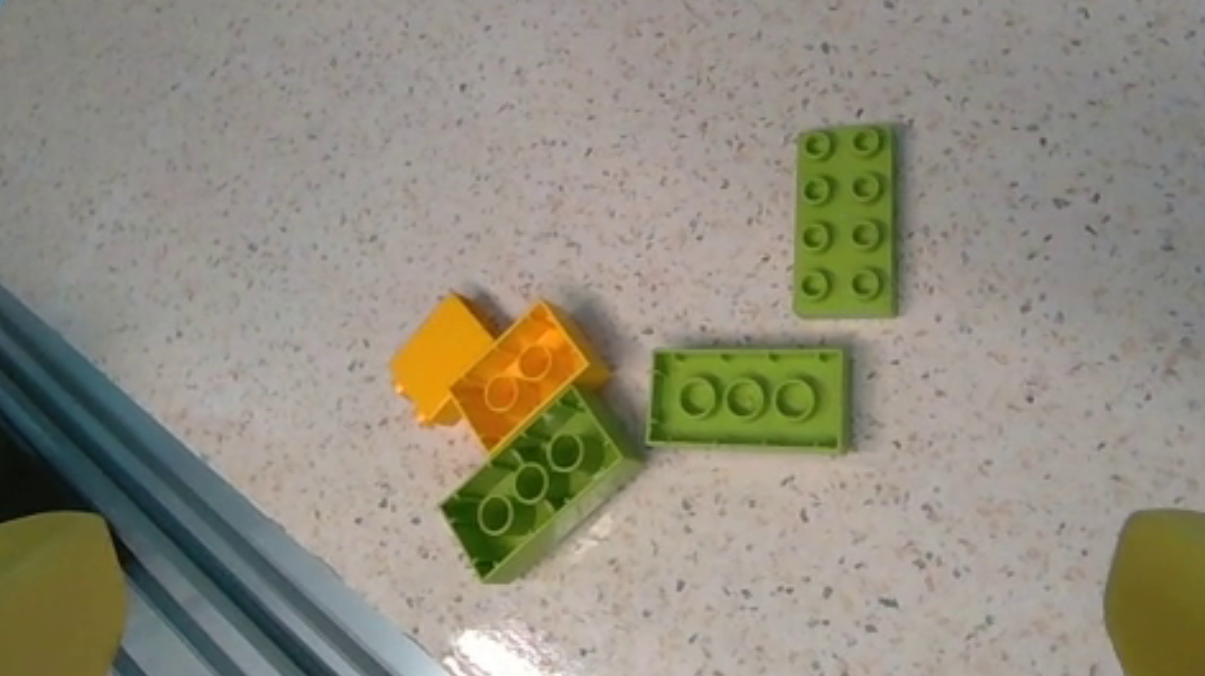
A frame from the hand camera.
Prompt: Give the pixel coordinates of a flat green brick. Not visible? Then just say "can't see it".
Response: [746, 396]

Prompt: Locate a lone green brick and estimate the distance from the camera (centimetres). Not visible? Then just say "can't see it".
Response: [846, 220], 32.4cm

